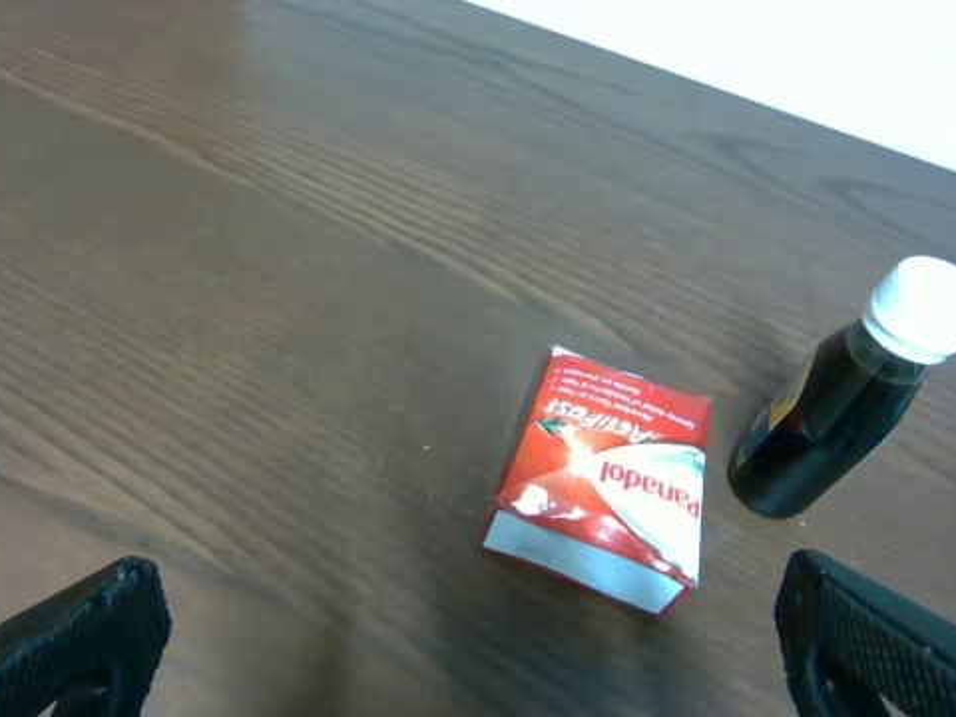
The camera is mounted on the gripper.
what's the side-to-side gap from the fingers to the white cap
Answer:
Right 14.7 centimeters
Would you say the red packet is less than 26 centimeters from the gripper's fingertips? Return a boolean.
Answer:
True
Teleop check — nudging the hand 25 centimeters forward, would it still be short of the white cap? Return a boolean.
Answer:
False
